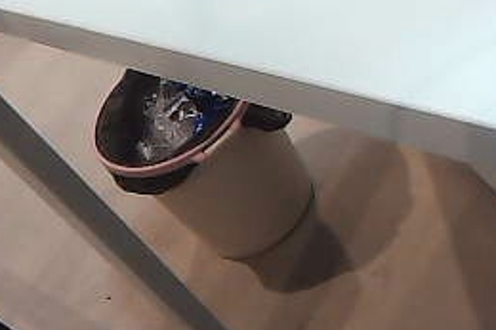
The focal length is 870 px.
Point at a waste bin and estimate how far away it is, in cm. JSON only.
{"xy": [235, 180], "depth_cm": 118.3}
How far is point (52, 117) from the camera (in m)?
1.785
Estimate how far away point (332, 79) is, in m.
0.306
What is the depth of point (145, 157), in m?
1.180
